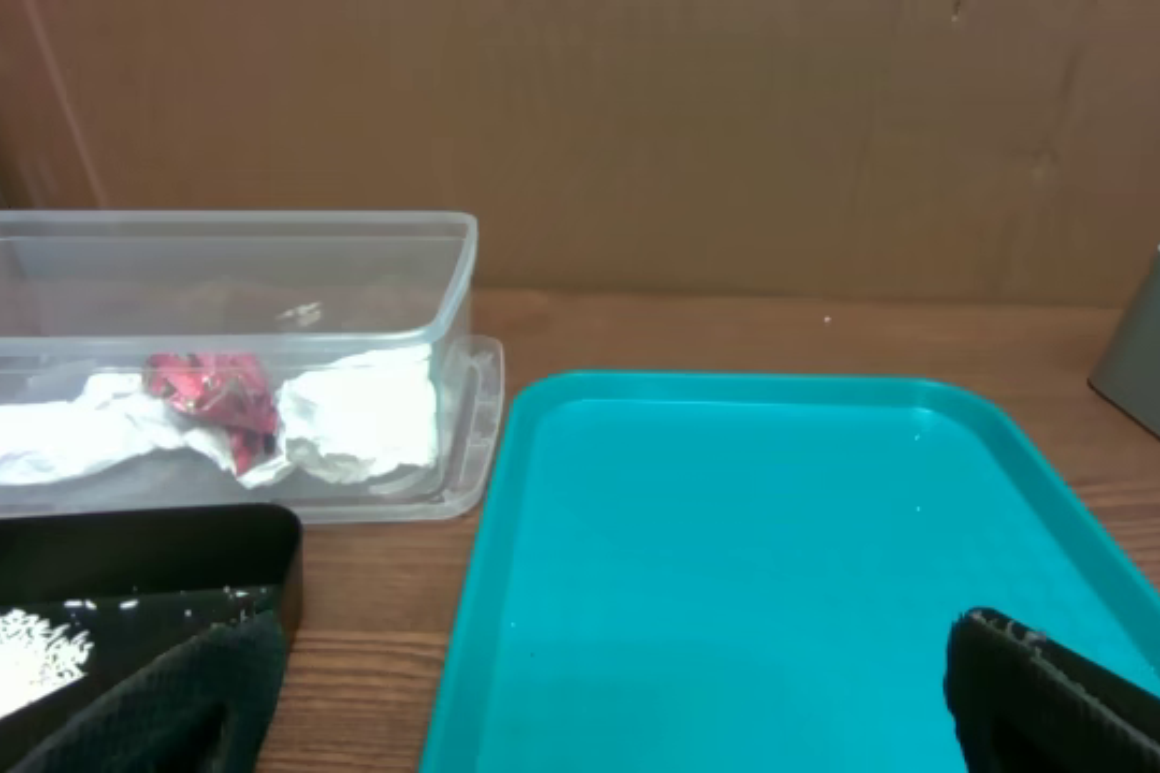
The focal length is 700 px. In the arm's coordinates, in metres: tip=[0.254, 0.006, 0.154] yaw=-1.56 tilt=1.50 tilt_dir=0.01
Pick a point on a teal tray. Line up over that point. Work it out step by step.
Teal tray: pixel (752, 529)
Going straight down, the gripper lands: below the picture
Gap right in the picture ≈ 0.072 m
Gap up in the picture ≈ 0.205 m
Picture right, in the arm's axes = (cos(yaw), sin(yaw)) = (cos(-1.56), sin(-1.56)) = (0.011, -1.000)
Picture up, in the arm's axes = (-sin(yaw), cos(yaw)) = (1.000, 0.011)
Move = gap right × picture right + gap up × picture up = 0.072 × (0.011, -1.000) + 0.205 × (1.000, 0.011) = (0.206, -0.070) m
Goal = tip + move = (0.254, 0.006) + (0.206, -0.070) = (0.460, -0.064) m
Distance to move = √(0.206² + (-0.070)²) = 0.218 m
Lined up to begin with (within 0.02 m)? 0.218 ≥ 0.02, so no
